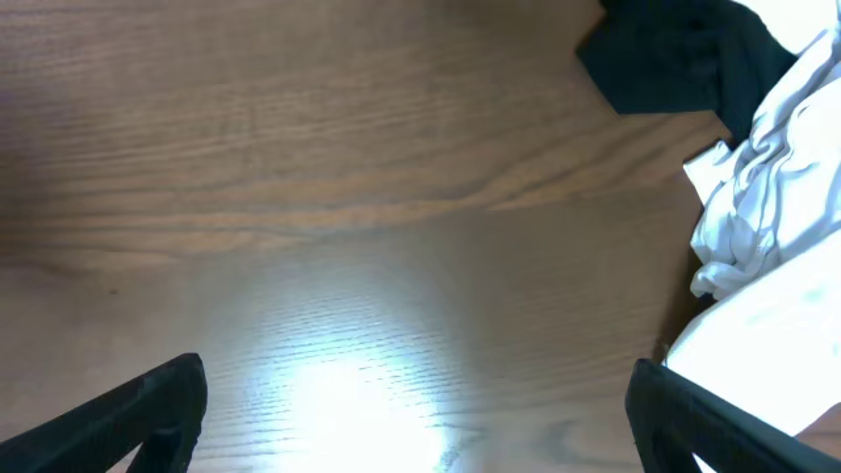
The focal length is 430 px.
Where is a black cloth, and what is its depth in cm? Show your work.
Position in the image: (678, 54)
Opposite edges: (592, 36), (775, 81)
Apparent size = √((775 − 592)² + (81 − 36)²) = 188 px
Actual size ≈ 12.8 cm
Distance = focal length × actual size ÷ apparent size = 430 × 12.8 ÷ 188 = 29.3 cm
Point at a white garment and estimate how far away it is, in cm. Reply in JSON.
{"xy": [769, 183], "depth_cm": 29.5}
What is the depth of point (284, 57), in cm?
32.3
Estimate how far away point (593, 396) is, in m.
0.349
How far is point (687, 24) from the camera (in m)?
0.301
